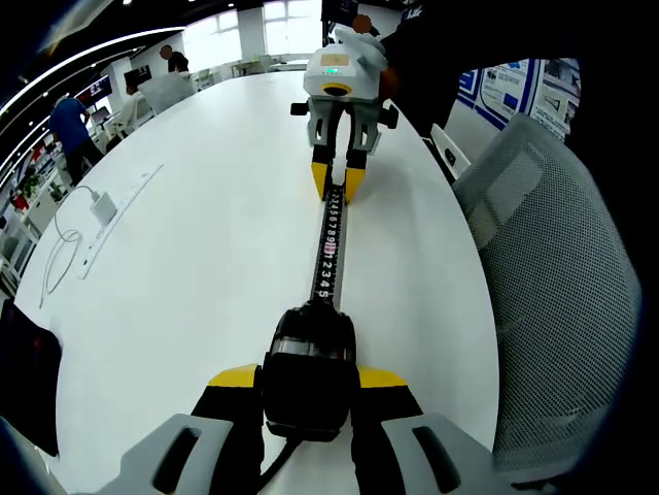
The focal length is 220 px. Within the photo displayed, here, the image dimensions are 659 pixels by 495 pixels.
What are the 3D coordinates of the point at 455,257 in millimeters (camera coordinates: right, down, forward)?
(168, -5, 225)

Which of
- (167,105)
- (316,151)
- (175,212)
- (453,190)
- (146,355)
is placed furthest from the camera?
(167,105)

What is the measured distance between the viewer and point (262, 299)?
7.81 inches

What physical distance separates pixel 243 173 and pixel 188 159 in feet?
0.569

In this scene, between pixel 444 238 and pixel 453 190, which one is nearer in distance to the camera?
pixel 444 238

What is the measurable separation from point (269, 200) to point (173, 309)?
178 millimetres

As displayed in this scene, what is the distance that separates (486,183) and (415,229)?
175mm

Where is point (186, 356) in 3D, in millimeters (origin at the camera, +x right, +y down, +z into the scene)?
(-120, 88, 164)

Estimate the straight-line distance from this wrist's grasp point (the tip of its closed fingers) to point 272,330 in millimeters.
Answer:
79

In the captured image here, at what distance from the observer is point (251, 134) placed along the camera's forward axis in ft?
1.329

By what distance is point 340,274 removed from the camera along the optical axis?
0.692 ft

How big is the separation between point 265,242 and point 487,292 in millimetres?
267

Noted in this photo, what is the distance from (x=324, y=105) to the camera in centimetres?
21.3

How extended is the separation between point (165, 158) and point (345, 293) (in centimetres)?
50.8

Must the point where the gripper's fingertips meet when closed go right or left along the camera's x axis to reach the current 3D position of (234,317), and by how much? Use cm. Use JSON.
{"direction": "left", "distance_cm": 7.9}

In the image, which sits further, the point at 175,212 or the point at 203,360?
the point at 175,212

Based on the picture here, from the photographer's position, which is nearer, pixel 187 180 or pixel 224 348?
pixel 224 348

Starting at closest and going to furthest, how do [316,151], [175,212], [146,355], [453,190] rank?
1. [146,355]
2. [316,151]
3. [175,212]
4. [453,190]

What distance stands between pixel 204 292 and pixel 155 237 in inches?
5.29

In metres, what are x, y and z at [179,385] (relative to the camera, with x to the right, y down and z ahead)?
(-0.125, 0.113, 0.148)

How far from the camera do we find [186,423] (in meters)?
0.048

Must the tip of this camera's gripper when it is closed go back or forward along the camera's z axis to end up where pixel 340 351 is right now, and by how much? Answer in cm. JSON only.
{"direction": "back", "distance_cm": 2.4}

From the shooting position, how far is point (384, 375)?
0.089 metres

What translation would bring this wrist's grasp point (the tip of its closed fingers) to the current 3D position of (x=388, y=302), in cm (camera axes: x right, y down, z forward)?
(6.5, -2.0, 8.1)

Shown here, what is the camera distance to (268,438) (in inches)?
5.08

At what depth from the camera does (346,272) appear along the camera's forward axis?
0.215 metres

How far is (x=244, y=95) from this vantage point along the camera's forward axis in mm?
676
